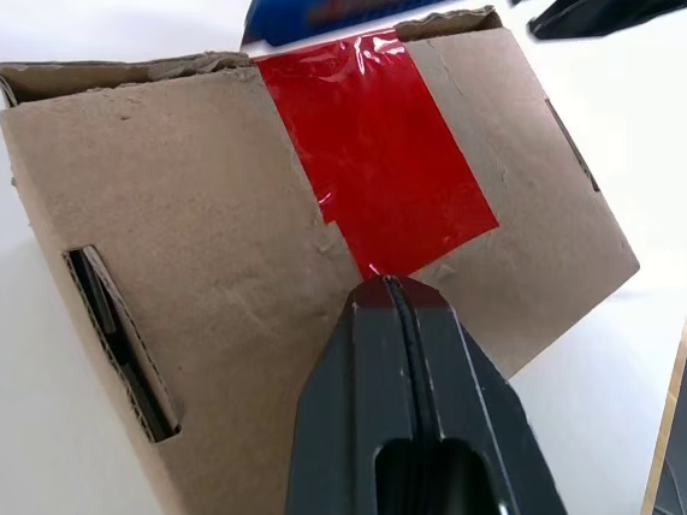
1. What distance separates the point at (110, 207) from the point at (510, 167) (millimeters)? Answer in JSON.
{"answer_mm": 101}
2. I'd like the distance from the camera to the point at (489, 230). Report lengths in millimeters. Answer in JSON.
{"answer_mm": 123}
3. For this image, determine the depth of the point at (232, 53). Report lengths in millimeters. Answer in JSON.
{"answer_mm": 105}
